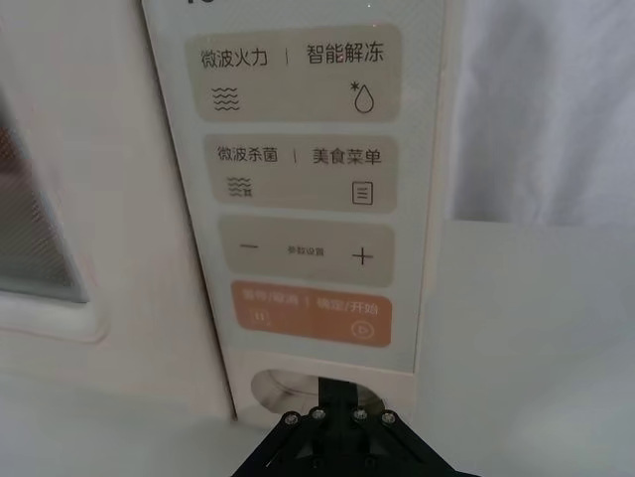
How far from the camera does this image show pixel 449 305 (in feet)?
0.91

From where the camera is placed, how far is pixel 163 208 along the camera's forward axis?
134 mm

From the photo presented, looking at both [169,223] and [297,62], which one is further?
[169,223]

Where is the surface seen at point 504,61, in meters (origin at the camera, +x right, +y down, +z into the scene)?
(0.186, -0.177, 0.383)

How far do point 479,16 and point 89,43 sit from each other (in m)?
0.37

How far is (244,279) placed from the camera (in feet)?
0.46

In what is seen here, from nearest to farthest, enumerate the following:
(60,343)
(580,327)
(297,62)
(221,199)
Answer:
(297,62) < (221,199) < (60,343) < (580,327)

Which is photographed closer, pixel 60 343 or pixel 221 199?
pixel 221 199

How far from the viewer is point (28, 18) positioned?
0.11 meters

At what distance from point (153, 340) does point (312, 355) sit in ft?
0.24

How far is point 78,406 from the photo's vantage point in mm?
216

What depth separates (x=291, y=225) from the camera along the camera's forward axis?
124mm

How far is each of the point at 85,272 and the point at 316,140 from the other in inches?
4.74

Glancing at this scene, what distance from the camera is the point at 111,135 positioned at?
4.93 inches

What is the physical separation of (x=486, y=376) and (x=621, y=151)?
0.32m

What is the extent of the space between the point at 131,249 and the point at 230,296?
0.04 metres

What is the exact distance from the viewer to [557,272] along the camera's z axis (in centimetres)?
30.5

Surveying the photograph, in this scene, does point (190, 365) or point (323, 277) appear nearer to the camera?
point (323, 277)

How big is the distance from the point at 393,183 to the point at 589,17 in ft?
1.24

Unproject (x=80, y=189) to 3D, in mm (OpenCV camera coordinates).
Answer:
(-86, -19, 141)

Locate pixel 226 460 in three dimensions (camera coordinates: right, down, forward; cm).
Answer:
(-4.3, 10.5, 18.6)

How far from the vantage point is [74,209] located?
14.8cm

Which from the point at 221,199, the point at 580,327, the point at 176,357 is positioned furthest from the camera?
the point at 580,327
